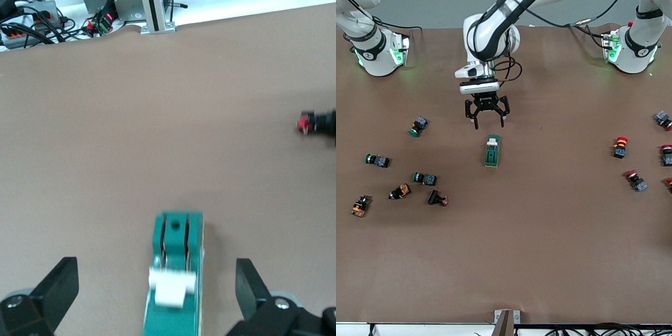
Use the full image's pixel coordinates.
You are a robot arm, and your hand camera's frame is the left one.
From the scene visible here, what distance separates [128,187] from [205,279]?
14.9 centimetres

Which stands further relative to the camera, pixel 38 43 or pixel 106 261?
pixel 38 43

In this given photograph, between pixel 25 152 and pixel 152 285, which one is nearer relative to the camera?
pixel 152 285

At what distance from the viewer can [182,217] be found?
250 millimetres

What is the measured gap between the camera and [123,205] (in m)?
0.328

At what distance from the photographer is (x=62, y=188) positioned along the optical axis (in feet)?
1.188

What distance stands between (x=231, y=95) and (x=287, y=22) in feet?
0.892

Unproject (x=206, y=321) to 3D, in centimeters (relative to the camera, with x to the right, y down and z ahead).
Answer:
(3.4, 13.4, 23.3)

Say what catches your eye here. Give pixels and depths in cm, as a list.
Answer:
- load switch (175, 280): 22.0 cm

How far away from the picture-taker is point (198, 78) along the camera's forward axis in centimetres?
47.8

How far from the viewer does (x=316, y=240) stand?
0.860 feet

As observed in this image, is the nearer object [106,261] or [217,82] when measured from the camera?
[106,261]

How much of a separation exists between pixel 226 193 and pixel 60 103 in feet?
1.153

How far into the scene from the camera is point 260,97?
417 millimetres

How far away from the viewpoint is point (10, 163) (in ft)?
1.357

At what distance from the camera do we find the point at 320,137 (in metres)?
0.345

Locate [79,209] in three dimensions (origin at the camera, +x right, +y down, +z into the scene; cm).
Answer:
(-10.9, 5.1, 33.5)

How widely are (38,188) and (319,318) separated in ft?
1.175
